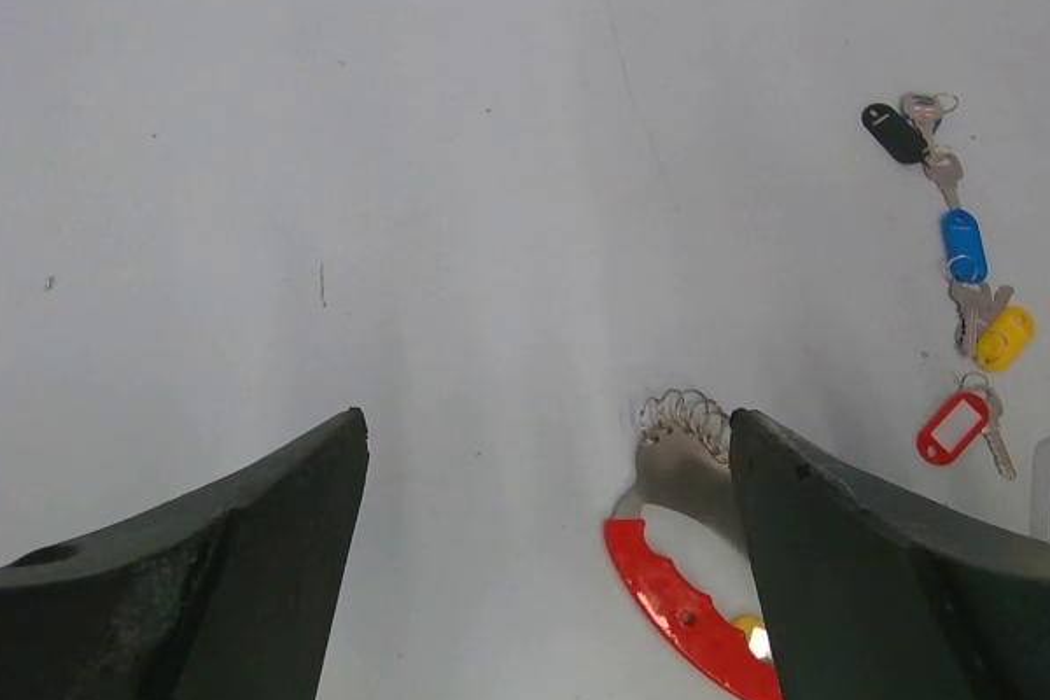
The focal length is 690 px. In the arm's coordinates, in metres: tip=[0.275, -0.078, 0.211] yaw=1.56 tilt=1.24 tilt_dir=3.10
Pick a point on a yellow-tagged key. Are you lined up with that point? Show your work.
Yellow-tagged key: pixel (1008, 335)
Spot straight below the gripper: (517, 523)
Offset right in the image ~ 0.277 m
Offset up in the image ~ 0.102 m
Image right, in the arm's axes = (cos(yaw), sin(yaw)) = (cos(1.56), sin(1.56)) = (0.011, 1.000)
Image up, in the arm's axes = (-sin(yaw), cos(yaw)) = (-1.000, 0.011)
Move = offset right * image right + offset up * image up = 0.277 * (0.011, 1.000) + 0.102 * (-1.000, 0.011) = (-0.099, 0.278) m
New position = tip + move = (0.275, -0.078) + (-0.099, 0.278) = (0.176, 0.200) m
Distance to move = sqrt((-0.099)**2 + 0.278**2) = 0.295 m
Lined up (within 0.02 m)? 0.295 >= 0.02, so no
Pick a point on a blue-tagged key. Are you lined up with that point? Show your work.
Blue-tagged key: pixel (965, 254)
Spot straight below the gripper: (517, 523)
Offset right in the image ~ 0.261 m
Offset up in the image ~ 0.152 m
Image right, in the arm's axes = (cos(yaw), sin(yaw)) = (cos(1.56), sin(1.56)) = (0.011, 1.000)
Image up, in the arm's axes = (-sin(yaw), cos(yaw)) = (-1.000, 0.011)
Move = offset right * image right + offset up * image up = 0.261 * (0.011, 1.000) + 0.152 * (-1.000, 0.011) = (-0.149, 0.263) m
New position = tip + move = (0.275, -0.078) + (-0.149, 0.263) = (0.126, 0.185) m
Distance to move = sqrt((-0.149)**2 + 0.263**2) = 0.302 m
Lined up (within 0.02 m)? 0.302 >= 0.02, so no
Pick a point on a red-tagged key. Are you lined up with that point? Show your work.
Red-tagged key: pixel (961, 420)
Spot straight below the gripper: (517, 523)
Offset right in the image ~ 0.240 m
Offset up in the image ~ 0.053 m
Image right, in the arm's axes = (cos(yaw), sin(yaw)) = (cos(1.56), sin(1.56)) = (0.011, 1.000)
Image up, in the arm's axes = (-sin(yaw), cos(yaw)) = (-1.000, 0.011)
Move = offset right * image right + offset up * image up = 0.240 * (0.011, 1.000) + 0.053 * (-1.000, 0.011) = (-0.050, 0.241) m
New position = tip + move = (0.275, -0.078) + (-0.050, 0.241) = (0.225, 0.163) m
Distance to move = sqrt((-0.050)**2 + 0.241**2) = 0.246 m
Lined up (within 0.02 m)? 0.246 >= 0.02, so no
